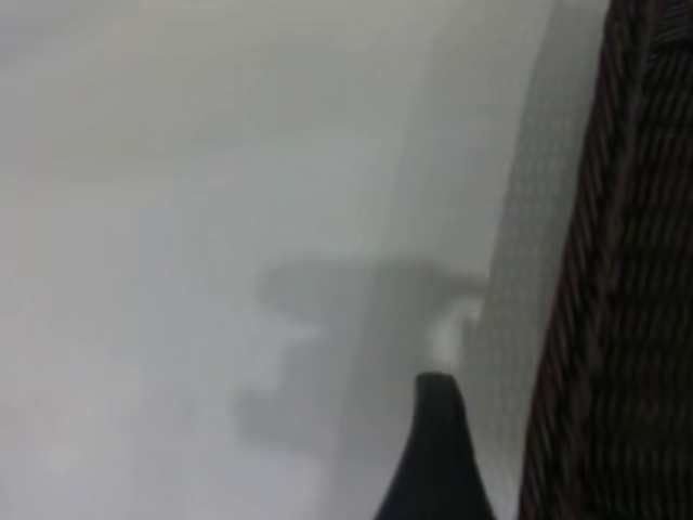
The camera sees the spot at pixel 206,28 at a depth of 0.37 metres.
The spot at pixel 31,415 appears at a camera distance of 0.36 metres.
The actual distance between the spot at pixel 15,208 and the spot at pixel 206,28 is close to 0.15 metres.
The spot at pixel 15,208 appears at a camera distance of 0.37 metres.
The spot at pixel 43,427 has a depth from the camera of 0.36 metres.
As the crow flies, the spot at pixel 240,174 to the spot at pixel 31,415 is 0.17 metres.
